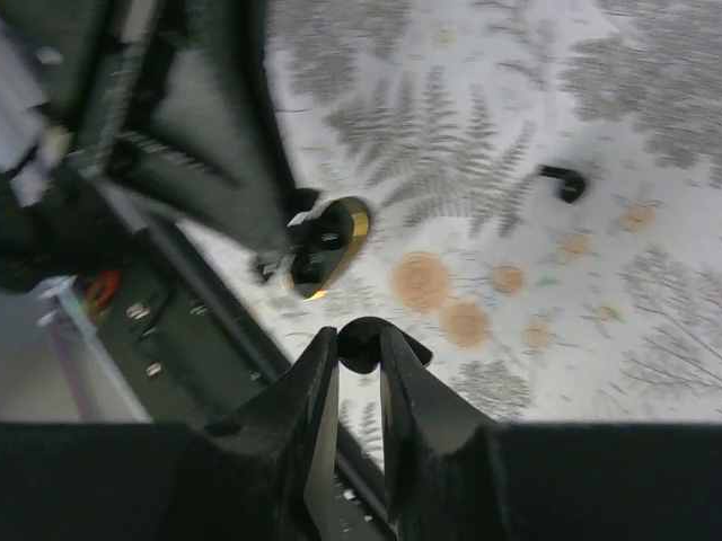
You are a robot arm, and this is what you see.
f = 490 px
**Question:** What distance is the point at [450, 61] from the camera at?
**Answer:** Approximately 12.3 inches

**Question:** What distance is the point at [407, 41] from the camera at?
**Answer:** Approximately 12.8 inches

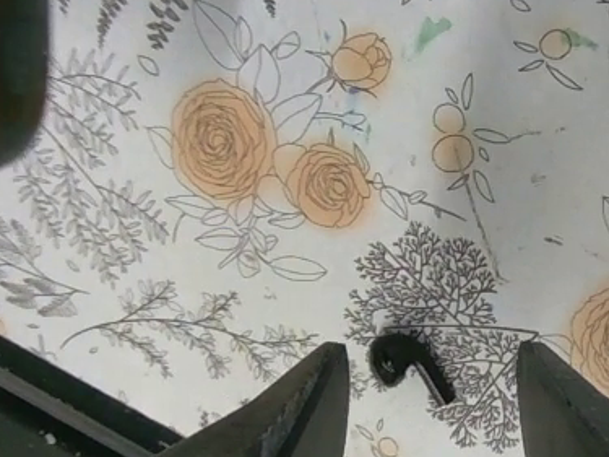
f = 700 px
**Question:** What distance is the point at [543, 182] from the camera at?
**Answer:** Approximately 7.7 inches

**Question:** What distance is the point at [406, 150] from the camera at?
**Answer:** Approximately 8.4 inches

